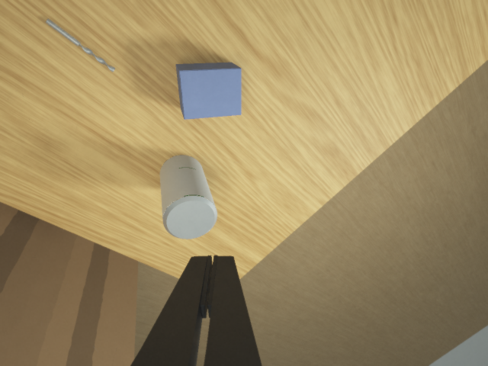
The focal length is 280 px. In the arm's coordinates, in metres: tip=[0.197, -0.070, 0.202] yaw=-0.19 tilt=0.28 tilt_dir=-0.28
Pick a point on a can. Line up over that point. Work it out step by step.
Can: at (186, 198)
Going straight down, the gripper lands at: (171, 97)
Offset right in the picture ~ -0.003 m
Offset up in the picture ~ -0.085 m
Picture right, in the arm's axes = (cos(yaw), sin(yaw)) = (cos(-0.19), sin(-0.19)) = (0.982, -0.189)
Picture up, in the arm's axes = (-sin(yaw), cos(yaw)) = (0.189, 0.982)
Move = offset right * picture right + offset up * picture up = -0.003 * (0.982, -0.189) + (-0.085) * (0.189, 0.982) = (-0.019, -0.083) m
Target = tip + move = (0.197, -0.070) + (-0.019, -0.083) = (0.178, -0.153) m
Distance to move = sqrt((-0.019)**2 + (-0.083)**2) = 0.085 m
Lined up before moving (within 0.02 m)? 0.085 >= 0.02, so no
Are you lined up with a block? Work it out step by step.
Block: at (209, 89)
Going straight down, the gripper lands at: (171, 97)
Offset right in the picture ~ 0.044 m
Offset up in the picture ~ 0.019 m
Picture right, in the arm's axes = (cos(yaw), sin(yaw)) = (cos(-0.19), sin(-0.19)) = (0.982, -0.189)
Picture up, in the arm's axes = (-sin(yaw), cos(yaw)) = (0.189, 0.982)
Move = offset right * picture right + offset up * picture up = 0.044 * (0.982, -0.189) + 0.019 * (0.189, 0.982) = (0.047, 0.010) m
Target = tip + move = (0.197, -0.070) + (0.047, 0.010) = (0.244, -0.060) m
Distance to move = sqrt(0.047**2 + 0.010**2) = 0.048 m
Lined up (within 0.02 m)? 0.048 >= 0.02, so no
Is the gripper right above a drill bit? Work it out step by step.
Drill bit: at (77, 43)
Going straight down, the gripper lands at: (171, 97)
Offset right in the picture ~ -0.093 m
Offset up in the picture ~ 0.071 m
Picture right, in the arm's axes = (cos(yaw), sin(yaw)) = (cos(-0.19), sin(-0.19)) = (0.982, -0.189)
Picture up, in the arm's axes = (-sin(yaw), cos(yaw)) = (0.189, 0.982)
Move = offset right * picture right + offset up * picture up = -0.093 * (0.982, -0.189) + 0.071 * (0.189, 0.982) = (-0.078, 0.087) m
Target = tip + move = (0.197, -0.070) + (-0.078, 0.087) = (0.119, 0.017) m
Distance to move = sqrt((-0.078)**2 + 0.087**2) = 0.117 m
Lined up (within 0.02 m)? 0.117 >= 0.02, so no
